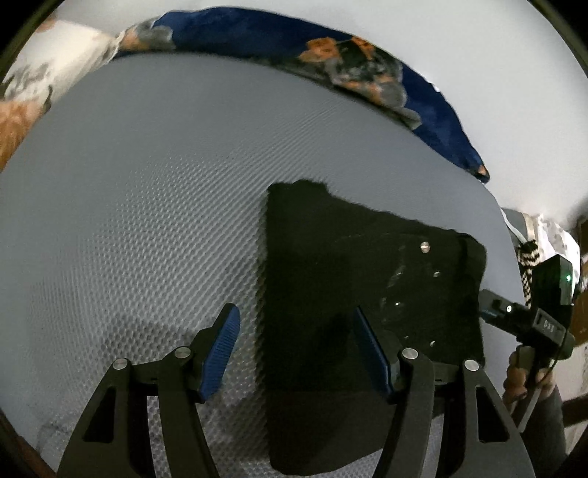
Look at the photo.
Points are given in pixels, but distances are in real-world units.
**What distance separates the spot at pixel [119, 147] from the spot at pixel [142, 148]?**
2.9 cm

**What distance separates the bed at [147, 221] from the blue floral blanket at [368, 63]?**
44.8 cm

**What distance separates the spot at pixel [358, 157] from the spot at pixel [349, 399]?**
28.0 cm

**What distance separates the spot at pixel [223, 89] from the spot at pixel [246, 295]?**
28.6 cm

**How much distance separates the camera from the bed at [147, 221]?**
15.4 cm

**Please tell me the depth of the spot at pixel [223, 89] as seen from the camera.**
25.6 cm

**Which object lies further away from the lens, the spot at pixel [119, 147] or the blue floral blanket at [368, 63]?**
the blue floral blanket at [368, 63]

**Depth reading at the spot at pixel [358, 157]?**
28.5 cm

